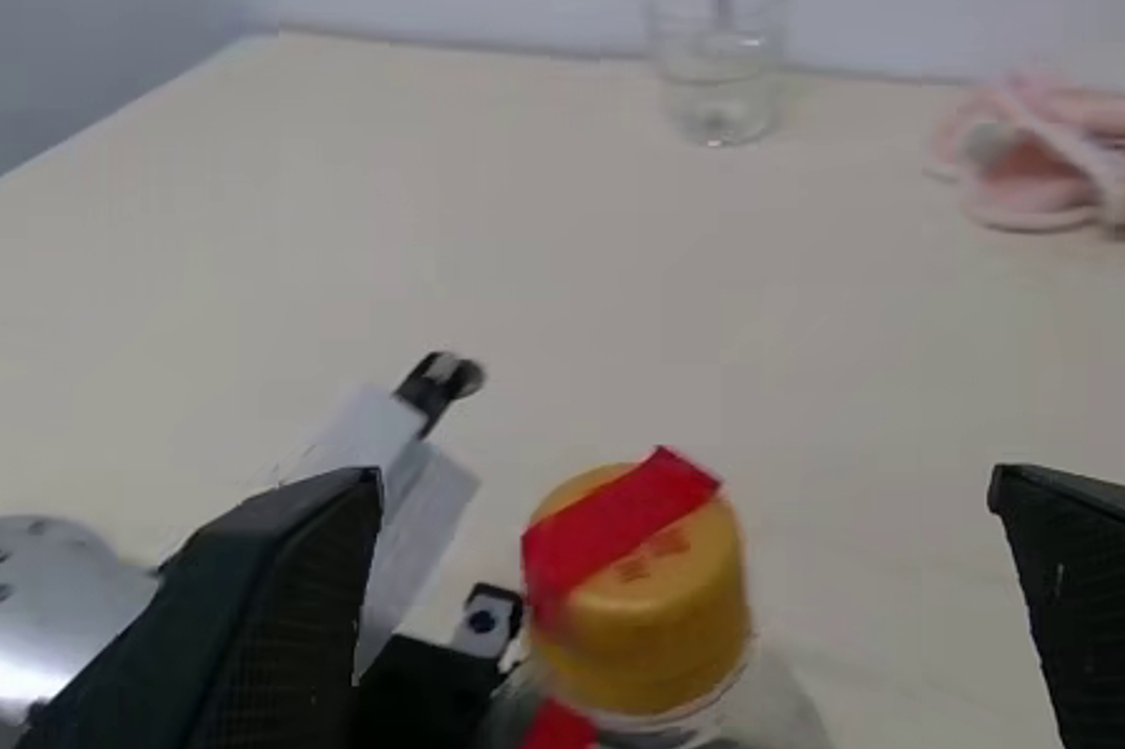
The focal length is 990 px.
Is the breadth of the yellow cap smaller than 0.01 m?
nope
